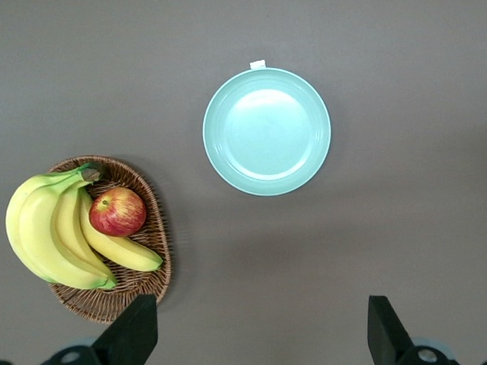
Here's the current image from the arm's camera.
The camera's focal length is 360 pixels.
> If a vertical line through the gripper splits the frame and I delete the piece holding the apple, is it the left or right piece that gets deleted?
left
> If the left and right halves of the photo were swapped, would the apple end up in the left half?
no
